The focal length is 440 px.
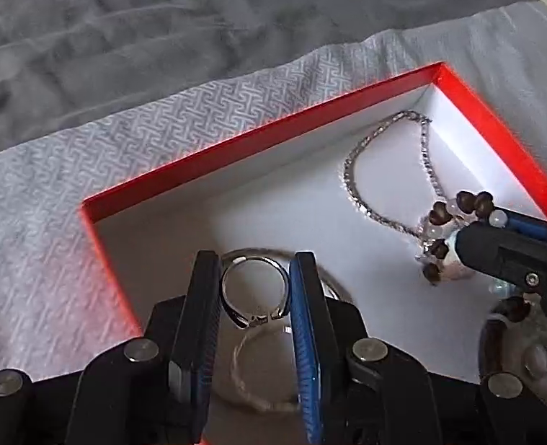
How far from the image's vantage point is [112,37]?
0.813 feet

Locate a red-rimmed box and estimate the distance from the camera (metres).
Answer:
(267, 132), 0.185 metres

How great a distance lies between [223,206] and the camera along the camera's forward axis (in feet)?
0.65

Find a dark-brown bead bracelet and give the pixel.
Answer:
(447, 215)

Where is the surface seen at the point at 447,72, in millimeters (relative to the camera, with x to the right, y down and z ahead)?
(100, -82, 228)

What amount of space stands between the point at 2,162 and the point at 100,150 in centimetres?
5.1

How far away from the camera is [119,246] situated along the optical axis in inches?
6.97

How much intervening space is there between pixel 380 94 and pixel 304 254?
12.9cm

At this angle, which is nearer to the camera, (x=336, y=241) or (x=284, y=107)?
(x=336, y=241)

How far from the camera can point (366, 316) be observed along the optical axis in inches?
7.52

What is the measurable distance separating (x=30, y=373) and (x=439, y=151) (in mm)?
237

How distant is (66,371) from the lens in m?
0.15

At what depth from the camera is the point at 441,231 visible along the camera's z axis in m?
0.19

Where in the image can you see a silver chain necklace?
[357, 164]

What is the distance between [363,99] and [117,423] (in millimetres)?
190

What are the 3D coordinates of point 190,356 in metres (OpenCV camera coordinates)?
(-0.015, 0.024, 0.077)

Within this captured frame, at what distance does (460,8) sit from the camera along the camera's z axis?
36.9 centimetres

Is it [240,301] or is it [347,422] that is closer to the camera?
[347,422]

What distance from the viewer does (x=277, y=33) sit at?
0.910 feet

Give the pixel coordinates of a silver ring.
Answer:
(254, 287)

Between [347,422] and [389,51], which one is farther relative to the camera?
[389,51]
